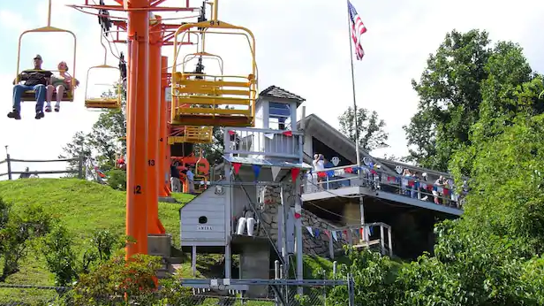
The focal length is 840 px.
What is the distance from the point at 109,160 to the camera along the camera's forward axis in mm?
50387

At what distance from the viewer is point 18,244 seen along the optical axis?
53.0 ft

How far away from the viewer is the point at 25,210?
16.4 metres

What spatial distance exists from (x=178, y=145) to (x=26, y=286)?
4044cm

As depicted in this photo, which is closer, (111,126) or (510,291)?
(510,291)

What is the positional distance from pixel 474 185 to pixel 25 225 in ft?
47.8

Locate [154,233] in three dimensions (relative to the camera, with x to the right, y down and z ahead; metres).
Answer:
(-2.93, 1.99, 20.85)

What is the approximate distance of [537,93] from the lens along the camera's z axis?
3858 cm

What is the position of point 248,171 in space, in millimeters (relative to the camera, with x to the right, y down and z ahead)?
(-651, 504, 23292)

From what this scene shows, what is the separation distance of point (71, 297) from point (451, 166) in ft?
65.1

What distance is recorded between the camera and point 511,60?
44.0m

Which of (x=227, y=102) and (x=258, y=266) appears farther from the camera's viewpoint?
(x=258, y=266)

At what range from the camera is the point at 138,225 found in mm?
16329

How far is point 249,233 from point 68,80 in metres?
7.97

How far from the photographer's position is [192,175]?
1582 inches

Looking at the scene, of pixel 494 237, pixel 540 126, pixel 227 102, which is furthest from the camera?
pixel 540 126

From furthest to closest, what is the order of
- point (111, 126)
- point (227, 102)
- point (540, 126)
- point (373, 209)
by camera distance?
1. point (111, 126)
2. point (373, 209)
3. point (540, 126)
4. point (227, 102)

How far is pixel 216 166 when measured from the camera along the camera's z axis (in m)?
39.7

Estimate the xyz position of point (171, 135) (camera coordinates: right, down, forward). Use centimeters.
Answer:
(-513, -88, 4287)

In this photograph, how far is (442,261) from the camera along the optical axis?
11803mm

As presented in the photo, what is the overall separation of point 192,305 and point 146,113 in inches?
246

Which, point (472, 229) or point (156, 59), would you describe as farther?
point (156, 59)

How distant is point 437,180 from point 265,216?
506 inches
